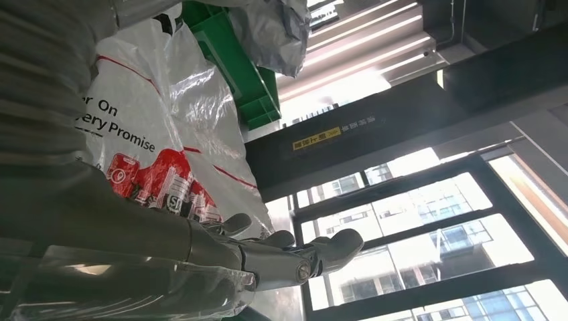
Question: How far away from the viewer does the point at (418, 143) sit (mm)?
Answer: 425

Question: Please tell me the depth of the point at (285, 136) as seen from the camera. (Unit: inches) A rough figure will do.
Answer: 21

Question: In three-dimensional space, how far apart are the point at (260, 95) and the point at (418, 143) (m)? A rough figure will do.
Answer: 0.38

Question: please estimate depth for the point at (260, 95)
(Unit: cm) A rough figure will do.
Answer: 68

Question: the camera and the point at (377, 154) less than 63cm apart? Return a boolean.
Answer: true

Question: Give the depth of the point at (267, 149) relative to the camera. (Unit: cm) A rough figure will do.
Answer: 53

